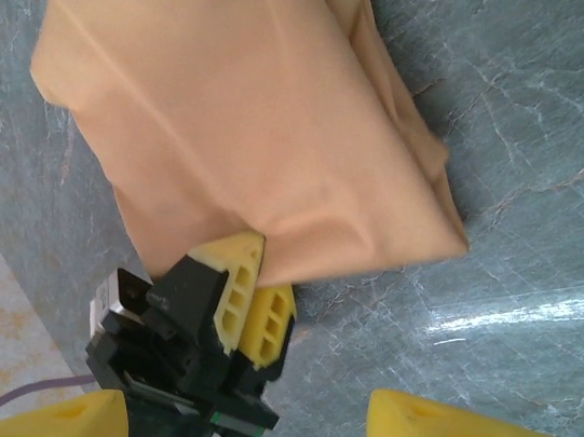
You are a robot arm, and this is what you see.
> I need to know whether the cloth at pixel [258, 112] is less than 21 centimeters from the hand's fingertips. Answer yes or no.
yes
